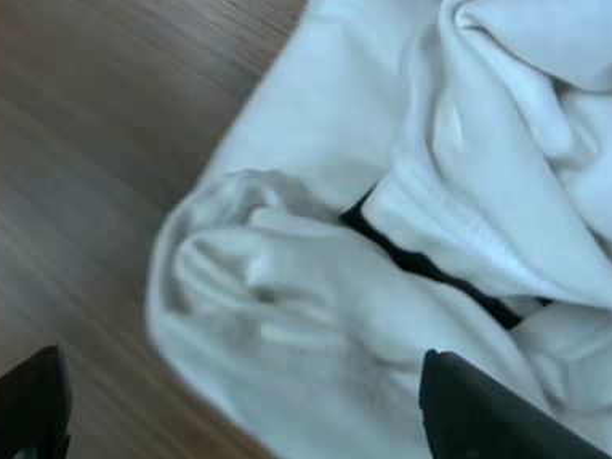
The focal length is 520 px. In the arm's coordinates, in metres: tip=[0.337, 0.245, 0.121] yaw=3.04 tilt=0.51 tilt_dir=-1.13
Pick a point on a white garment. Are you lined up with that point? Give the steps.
White garment: pixel (537, 93)
Spot straight below the gripper: (322, 291)
Offset right in the image ≈ 0.064 m
Offset up in the image ≈ 0.062 m
Image right, in the arm's axes = (cos(yaw), sin(yaw)) = (cos(3.04), sin(3.04)) = (-0.995, 0.101)
Image up, in the arm's axes = (-sin(yaw), cos(yaw)) = (-0.101, -0.995)
Move = offset right × image right + offset up × image up = 0.064 × (-0.995, 0.101) + 0.062 × (-0.101, -0.995) = (-0.070, -0.055) m
Target = tip + move = (0.337, 0.245) + (-0.070, -0.055) = (0.267, 0.190) m
Length of the move = √((-0.070)² + (-0.055)²) = 0.089 m
Lined up (within 0.02 m)? 0.089 ≥ 0.02, so no
